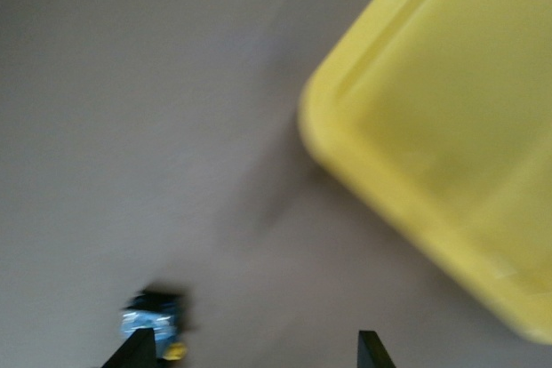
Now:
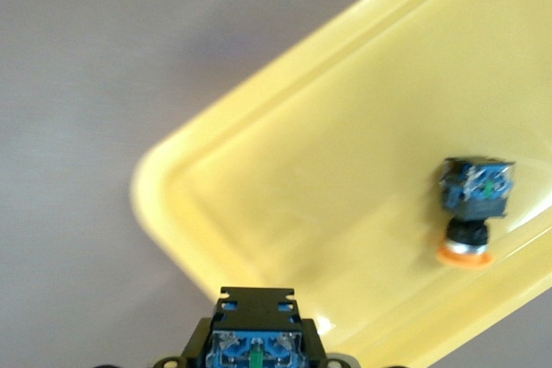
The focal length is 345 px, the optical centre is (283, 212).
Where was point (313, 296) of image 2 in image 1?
[487, 214]
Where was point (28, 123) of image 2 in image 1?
[199, 94]
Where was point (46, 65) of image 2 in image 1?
[206, 39]
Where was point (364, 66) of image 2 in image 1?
out of view
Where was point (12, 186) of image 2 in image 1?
[195, 154]
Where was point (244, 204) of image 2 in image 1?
[396, 125]
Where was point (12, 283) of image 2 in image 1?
[205, 244]
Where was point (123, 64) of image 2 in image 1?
[264, 17]
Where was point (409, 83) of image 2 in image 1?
out of view
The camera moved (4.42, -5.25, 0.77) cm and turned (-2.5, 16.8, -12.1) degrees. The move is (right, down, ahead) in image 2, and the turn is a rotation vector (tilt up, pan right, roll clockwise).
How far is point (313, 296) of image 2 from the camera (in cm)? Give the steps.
In image 1: (487, 214)
Lens distortion: small
Corrected for the turn = (487, 214) rotated by (2.5, -16.8, 12.1) degrees = (365, 228)
Shift in y = 228 - 296 = -68 px
Pixels from centre = 228 - 212 = 16 px
Depth = (focal length · move down - pixels from centre · move ahead) / shift = (345 · (-5.25) - 16 · 0.77) / (-68) = (-1811.25 - 12.32) / (-68) = -1823.57 / (-68) = 26.8 cm
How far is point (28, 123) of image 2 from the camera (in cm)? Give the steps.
In image 1: (199, 94)
Lens distortion: small
Corrected for the turn = (199, 94) rotated by (2.5, -16.8, 12.1) degrees = (112, 33)
Shift in y = 33 - 123 = -90 px
Pixels from centre = 33 - 212 = -179 px
Depth = (focal length · move down - pixels from centre · move ahead) / shift = (345 · (-5.25) - (-179) · 0.77) / (-90) = (-1811.25 - (-137.83)) / (-90) = -1673.42 / (-90) = 18.6 cm
